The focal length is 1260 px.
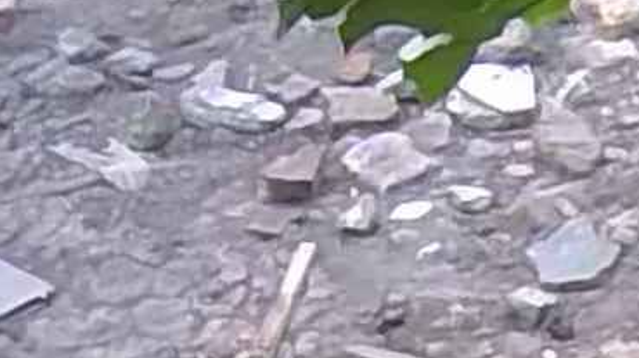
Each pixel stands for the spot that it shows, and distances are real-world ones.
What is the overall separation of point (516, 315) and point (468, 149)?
305 mm

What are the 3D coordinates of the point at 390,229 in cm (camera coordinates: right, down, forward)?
(7.9, 5.7, 143.3)

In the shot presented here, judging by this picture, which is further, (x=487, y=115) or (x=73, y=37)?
(x=73, y=37)

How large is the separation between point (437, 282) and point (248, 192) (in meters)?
0.272

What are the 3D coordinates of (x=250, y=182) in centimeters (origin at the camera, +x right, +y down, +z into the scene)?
(-8.3, 0.4, 150.4)

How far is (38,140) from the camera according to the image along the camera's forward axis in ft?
5.279

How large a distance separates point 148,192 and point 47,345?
29.1 centimetres

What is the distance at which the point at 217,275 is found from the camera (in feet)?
4.479

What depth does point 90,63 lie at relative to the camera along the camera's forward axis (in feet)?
5.743

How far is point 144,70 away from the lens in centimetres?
174.4

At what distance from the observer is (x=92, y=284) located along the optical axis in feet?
4.437

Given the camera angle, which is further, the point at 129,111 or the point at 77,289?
the point at 129,111

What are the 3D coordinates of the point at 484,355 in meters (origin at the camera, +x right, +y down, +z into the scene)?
(0.158, 0.171, 1.233)

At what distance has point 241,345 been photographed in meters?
1.258

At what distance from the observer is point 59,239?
4.667 feet

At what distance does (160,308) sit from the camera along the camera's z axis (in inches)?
51.81

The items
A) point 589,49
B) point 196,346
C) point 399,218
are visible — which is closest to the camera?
point 196,346

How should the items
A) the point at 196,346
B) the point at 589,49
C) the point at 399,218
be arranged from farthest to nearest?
the point at 589,49 > the point at 399,218 > the point at 196,346

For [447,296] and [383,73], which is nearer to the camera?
[447,296]

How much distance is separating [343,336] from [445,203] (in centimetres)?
26.1

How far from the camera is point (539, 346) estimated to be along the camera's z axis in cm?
124.0

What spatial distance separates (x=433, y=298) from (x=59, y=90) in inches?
25.56

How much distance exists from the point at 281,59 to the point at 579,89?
42.1 centimetres
